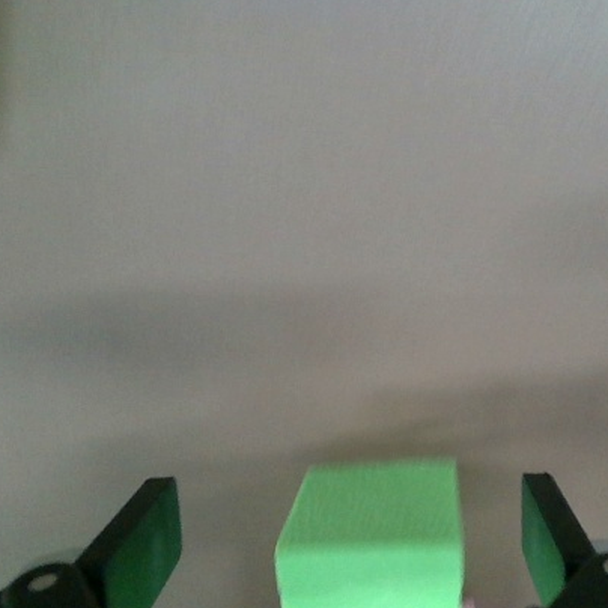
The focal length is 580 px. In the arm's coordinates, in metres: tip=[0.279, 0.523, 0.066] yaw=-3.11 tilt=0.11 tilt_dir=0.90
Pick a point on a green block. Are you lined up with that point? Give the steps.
Green block: at (369, 554)
Spot straight below the gripper: (376, 384)
Offset right in the image ≈ 0.004 m
Offset up in the image ≈ -0.021 m
Image right, in the arm's axes = (cos(yaw), sin(yaw)) = (cos(-3.11), sin(-3.11)) = (-1.000, -0.032)
Image up, in the arm's axes = (-sin(yaw), cos(yaw)) = (0.032, -1.000)
Move = offset right × image right + offset up × image up = 0.004 × (-1.000, -0.032) + (-0.021) × (0.032, -1.000) = (-0.005, 0.021) m
Goal = tip + move = (0.279, 0.523) + (-0.005, 0.021) = (0.274, 0.544) m
Distance to move = √((-0.005)² + 0.021²) = 0.022 m
Lined up (within 0.02 m)? 0.022 ≥ 0.02, so no
